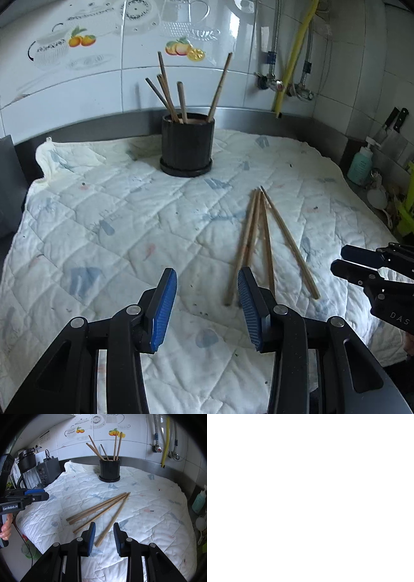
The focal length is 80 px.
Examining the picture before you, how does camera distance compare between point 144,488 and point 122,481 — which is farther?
point 122,481

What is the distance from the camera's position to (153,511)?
0.23 m

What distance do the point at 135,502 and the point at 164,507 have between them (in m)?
0.12

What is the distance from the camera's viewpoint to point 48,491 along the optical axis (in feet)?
1.14

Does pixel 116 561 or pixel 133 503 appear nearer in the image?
pixel 116 561

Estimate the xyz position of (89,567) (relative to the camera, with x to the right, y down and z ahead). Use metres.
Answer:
(-0.029, 0.131, 0.122)

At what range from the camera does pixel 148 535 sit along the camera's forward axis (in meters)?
0.17

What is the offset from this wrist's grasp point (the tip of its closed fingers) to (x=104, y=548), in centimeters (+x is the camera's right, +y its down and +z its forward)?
(-0.1, 6.3, 2.3)

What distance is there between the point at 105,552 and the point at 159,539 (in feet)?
0.46

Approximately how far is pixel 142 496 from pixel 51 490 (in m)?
0.44

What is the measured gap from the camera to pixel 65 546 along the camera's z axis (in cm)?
6.9

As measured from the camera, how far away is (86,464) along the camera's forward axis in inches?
19.36

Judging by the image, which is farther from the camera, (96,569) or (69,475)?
(69,475)

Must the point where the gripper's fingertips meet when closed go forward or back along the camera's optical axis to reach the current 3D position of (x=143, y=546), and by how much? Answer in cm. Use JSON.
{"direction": "back", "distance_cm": 6.2}

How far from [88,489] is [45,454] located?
21.77 inches

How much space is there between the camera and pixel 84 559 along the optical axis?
0.13m

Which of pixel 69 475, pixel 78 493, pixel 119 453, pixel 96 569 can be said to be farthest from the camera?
pixel 69 475

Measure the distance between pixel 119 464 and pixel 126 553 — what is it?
0.38 metres

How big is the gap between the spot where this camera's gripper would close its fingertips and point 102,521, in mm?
81

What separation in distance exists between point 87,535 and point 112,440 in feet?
1.70

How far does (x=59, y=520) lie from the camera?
0.21 m

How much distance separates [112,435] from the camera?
348 millimetres

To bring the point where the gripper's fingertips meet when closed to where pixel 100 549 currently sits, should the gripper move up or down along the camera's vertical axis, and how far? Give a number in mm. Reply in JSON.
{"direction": "down", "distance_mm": 64}

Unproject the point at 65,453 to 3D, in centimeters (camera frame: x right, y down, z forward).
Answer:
(-30.7, -40.0, 48.3)

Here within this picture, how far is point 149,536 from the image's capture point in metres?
0.17

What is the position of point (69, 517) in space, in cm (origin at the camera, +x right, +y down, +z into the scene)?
(-10.5, 4.2, 22.3)

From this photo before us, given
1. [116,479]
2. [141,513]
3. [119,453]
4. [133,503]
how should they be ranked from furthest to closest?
[119,453], [116,479], [133,503], [141,513]
